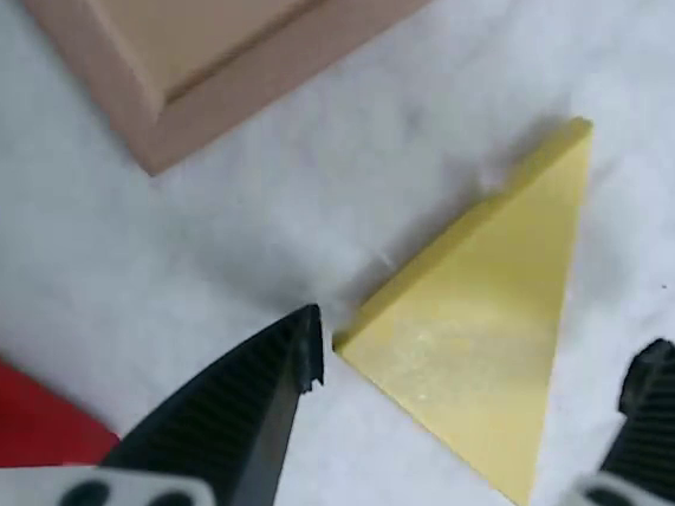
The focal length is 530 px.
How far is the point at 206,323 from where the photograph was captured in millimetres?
130

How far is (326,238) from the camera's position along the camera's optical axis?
0.121 m

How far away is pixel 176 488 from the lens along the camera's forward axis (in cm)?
7.6

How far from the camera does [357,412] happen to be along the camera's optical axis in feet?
0.454

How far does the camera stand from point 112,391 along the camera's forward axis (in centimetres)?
13.9

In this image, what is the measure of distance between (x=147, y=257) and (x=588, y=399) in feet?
0.371

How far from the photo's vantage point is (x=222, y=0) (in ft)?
0.339

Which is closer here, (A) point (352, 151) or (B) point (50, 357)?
(A) point (352, 151)

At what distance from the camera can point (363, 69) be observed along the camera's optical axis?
10.7cm

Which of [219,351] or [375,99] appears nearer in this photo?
[375,99]

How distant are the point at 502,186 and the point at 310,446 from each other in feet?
0.275

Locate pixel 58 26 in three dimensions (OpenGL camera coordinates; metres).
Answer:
(-0.054, 0.044, -0.104)

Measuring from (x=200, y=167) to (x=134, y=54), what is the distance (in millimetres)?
25

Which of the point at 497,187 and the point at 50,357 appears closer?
the point at 497,187

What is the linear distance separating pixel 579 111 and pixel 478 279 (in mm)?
41

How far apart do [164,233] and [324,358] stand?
49 millimetres

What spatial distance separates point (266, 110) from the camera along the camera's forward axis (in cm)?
11.1

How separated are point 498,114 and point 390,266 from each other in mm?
40

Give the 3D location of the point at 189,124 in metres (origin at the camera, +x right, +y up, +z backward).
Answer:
(-0.028, 0.025, -0.103)

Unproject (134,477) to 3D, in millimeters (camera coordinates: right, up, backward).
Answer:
(-29, -32, -78)

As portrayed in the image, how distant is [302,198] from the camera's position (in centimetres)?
11.7
